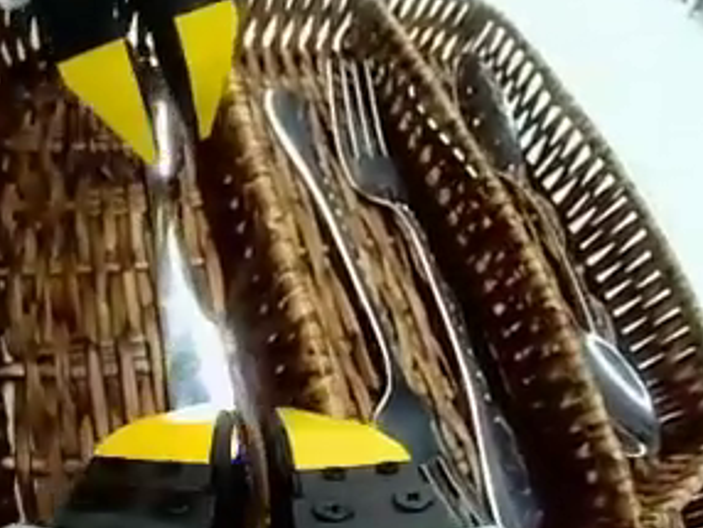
sensor-to-spot at (x=264, y=62) distance (mm) = 223
estimated 3D distance, the spot at (x=43, y=485) to the spot at (x=67, y=18) (mm) = 130
the spot at (x=352, y=519) depth value (mm) = 78
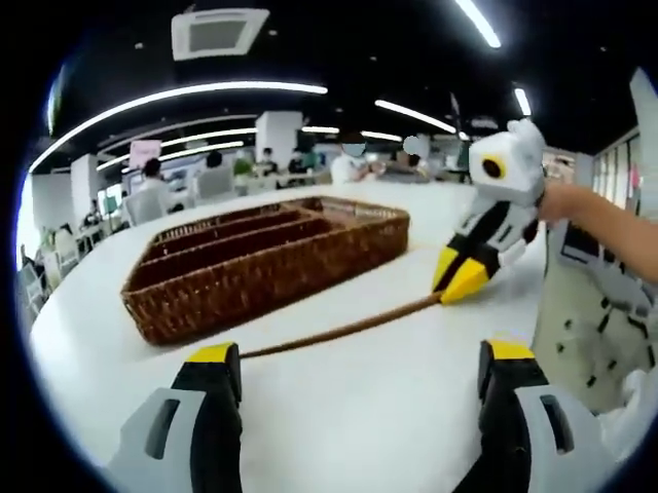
sensor-to-spot at (x=510, y=241) distance (mm) = 159
estimated 3D distance, the spot at (x=464, y=349) to the spot at (x=425, y=323) (mm) = 41
the spot at (x=464, y=349) depth value (mm) = 129
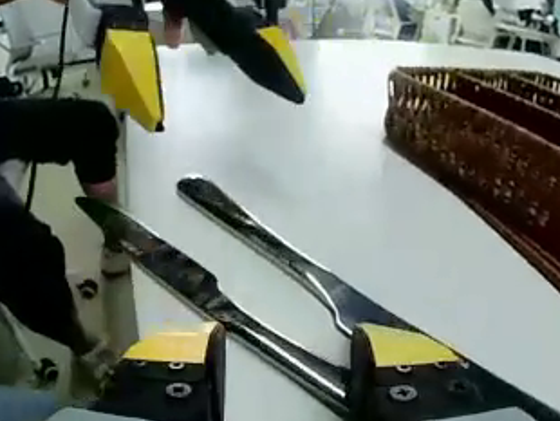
sensor-to-spot at (x=168, y=280) distance (mm) = 151
estimated 3D distance, the spot at (x=268, y=226) to the spot at (x=432, y=152) (mm) = 133
the spot at (x=4, y=18) depth value (mm) = 2053
